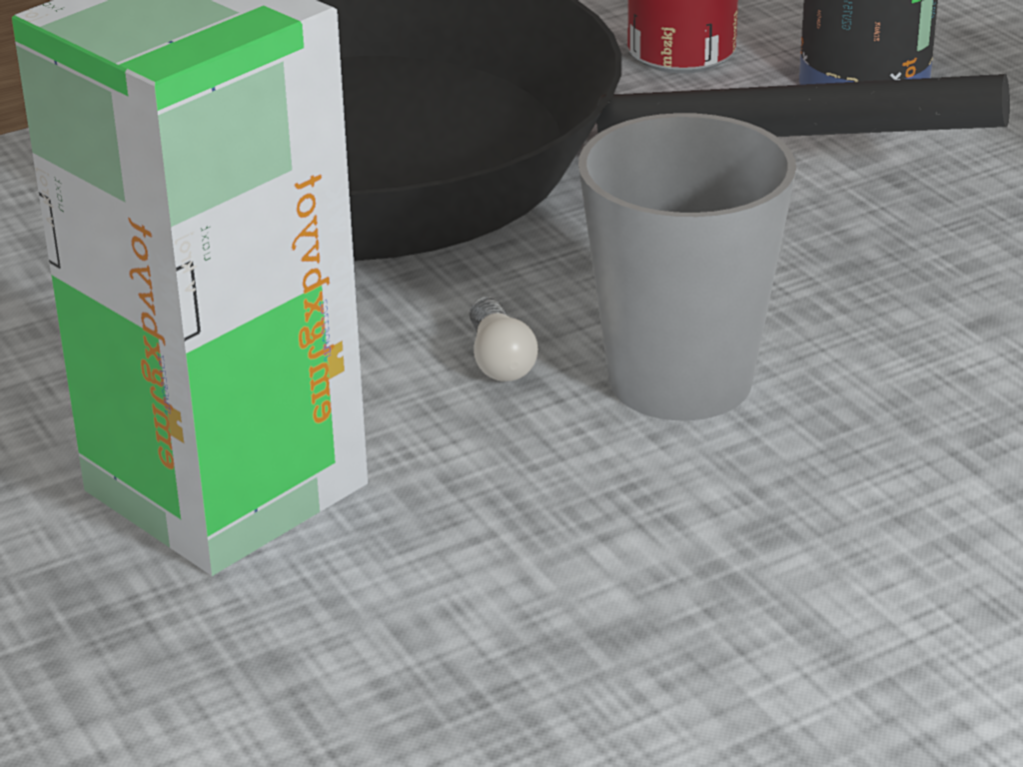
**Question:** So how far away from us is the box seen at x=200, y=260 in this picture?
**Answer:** Approx. 70.7 cm.

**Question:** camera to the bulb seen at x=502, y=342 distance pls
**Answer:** Approx. 85.1 cm.

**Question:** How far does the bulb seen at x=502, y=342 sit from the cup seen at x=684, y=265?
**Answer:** Approx. 9.0 cm.

